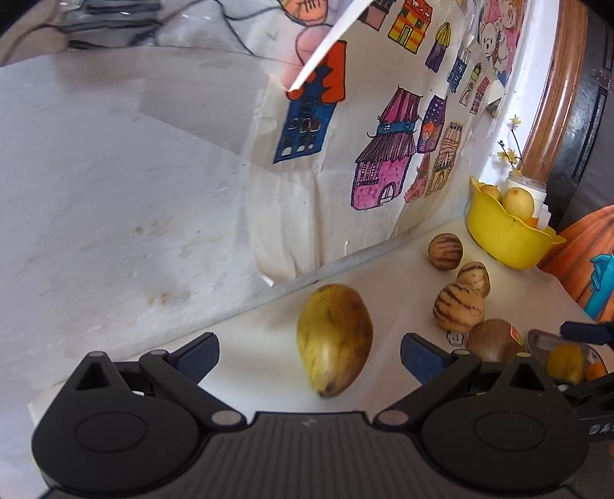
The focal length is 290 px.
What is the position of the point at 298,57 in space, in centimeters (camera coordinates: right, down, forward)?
(-0.6, -10.6, 11.6)

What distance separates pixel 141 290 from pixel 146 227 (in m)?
0.04

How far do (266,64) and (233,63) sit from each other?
1.8cm

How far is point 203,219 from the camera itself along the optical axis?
0.481ft

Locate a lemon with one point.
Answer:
[566,361]

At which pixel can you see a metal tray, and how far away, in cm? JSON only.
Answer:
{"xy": [537, 340], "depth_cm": 26.4}

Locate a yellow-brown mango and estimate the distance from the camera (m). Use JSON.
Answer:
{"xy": [334, 338], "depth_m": 0.163}

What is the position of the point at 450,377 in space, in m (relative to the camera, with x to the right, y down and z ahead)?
(0.043, 0.034, 0.074)

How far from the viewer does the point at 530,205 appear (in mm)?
329

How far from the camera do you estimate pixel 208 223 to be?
0.494 feet

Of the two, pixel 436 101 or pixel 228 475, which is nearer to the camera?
pixel 228 475

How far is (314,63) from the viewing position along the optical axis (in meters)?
0.11

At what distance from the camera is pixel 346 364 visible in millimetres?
161

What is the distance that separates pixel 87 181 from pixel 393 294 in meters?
0.27

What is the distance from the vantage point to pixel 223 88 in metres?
0.11

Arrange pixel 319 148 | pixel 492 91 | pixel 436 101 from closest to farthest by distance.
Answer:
pixel 319 148, pixel 436 101, pixel 492 91

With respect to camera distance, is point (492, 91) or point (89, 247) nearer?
point (89, 247)

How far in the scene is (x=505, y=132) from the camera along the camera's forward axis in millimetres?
426

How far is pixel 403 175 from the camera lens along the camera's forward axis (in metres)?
0.25

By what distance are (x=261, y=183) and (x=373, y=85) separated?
0.332 feet
